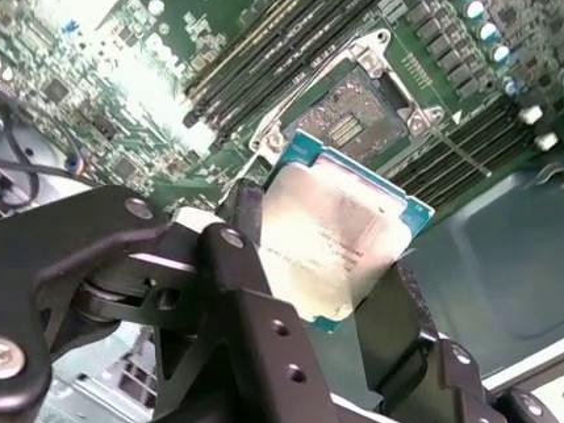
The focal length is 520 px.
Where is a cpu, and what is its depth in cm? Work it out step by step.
Position in the image: (337, 226)
Edge pixels: (263, 199), (383, 272)
Span in pixels = √((383 - 263)² + (272 - 199)²) = 140 px
Physical span ≈ 4.3 cm
Depth = focal length · physical span / span in pixels = 520 · 4.3 / 140 = 16.0 cm
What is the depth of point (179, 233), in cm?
11.9
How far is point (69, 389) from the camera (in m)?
0.33
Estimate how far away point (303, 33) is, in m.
0.28
